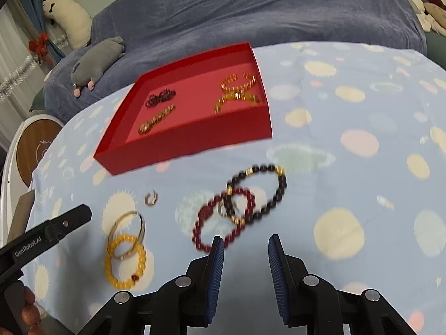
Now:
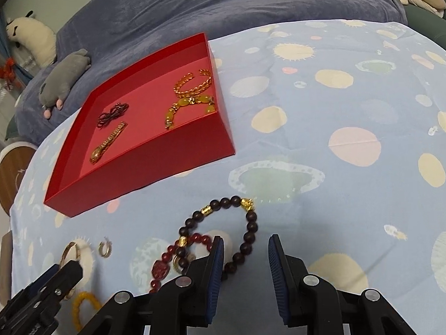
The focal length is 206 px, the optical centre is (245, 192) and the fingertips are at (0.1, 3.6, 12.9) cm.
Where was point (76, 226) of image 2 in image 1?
[118, 183]
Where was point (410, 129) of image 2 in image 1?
[405, 137]
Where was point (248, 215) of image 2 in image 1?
[280, 178]
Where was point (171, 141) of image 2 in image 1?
[220, 123]
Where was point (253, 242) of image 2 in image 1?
[283, 194]
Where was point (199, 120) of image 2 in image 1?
[246, 109]
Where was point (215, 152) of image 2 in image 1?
[256, 135]
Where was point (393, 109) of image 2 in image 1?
[393, 121]
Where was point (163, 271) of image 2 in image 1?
[208, 213]
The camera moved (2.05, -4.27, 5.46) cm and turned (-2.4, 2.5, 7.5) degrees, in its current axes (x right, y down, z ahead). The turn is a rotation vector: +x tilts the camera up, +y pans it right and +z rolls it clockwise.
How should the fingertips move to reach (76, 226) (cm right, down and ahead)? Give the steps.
Same point in image 1: (118, 183)
Lens distortion: too large to triangulate
Depth ≈ 19.1 cm
Right of the camera ≈ -21.2 cm
Down from the camera ≈ 4.3 cm
Offset = (right, down, depth) - fingertips = (-21.2, 4.3, 19.1) - (0.1, 3.6, 12.9) = (-21.3, 0.7, 6.2) cm
Between the fingers? no
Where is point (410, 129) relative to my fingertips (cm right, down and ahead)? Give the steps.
Same point in image 1: (405, 137)
Lens distortion: too large to triangulate
Depth ≈ 14.7 cm
Right of the camera ≈ 16.4 cm
Down from the camera ≈ -6.2 cm
Offset = (right, down, depth) - fingertips = (16.4, -6.2, 14.7) - (0.1, 3.6, 12.9) = (16.3, -9.8, 1.8) cm
Between the fingers? no
